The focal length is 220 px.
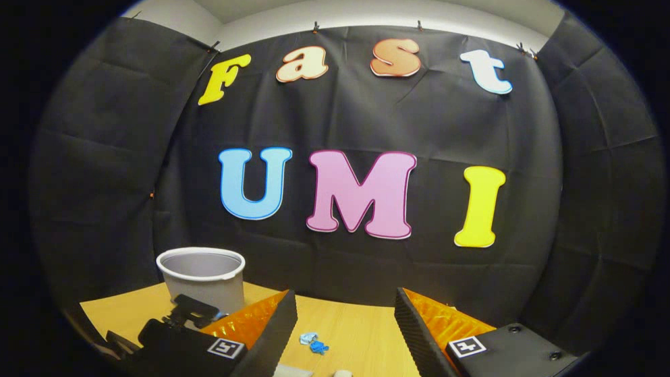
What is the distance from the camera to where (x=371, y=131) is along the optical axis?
713 millimetres

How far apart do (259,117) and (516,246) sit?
3.836 ft

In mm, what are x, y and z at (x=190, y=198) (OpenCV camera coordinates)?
(-714, 46, 893)

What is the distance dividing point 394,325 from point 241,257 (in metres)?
0.516

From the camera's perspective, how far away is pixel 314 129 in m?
0.763

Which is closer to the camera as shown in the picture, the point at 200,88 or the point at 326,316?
the point at 326,316

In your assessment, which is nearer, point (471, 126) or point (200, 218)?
point (471, 126)

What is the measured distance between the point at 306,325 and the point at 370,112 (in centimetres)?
82.0

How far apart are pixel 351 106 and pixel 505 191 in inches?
25.73

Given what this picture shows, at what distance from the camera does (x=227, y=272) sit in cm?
48.2

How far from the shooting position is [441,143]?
2.145ft

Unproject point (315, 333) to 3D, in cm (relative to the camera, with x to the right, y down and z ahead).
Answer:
(-6.0, 45.1, 46.7)

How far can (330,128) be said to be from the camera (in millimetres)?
749

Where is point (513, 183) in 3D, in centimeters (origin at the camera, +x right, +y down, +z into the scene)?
(63.2, -3.3, 57.7)

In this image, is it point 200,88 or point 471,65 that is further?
point 200,88

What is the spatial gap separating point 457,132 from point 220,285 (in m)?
0.846

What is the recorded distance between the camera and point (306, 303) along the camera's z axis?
2.189ft

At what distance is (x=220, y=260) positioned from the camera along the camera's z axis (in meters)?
0.490

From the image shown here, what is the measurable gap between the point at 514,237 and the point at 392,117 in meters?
0.670

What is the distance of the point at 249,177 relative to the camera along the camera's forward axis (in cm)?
81.4

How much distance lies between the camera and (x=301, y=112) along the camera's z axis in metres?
0.782
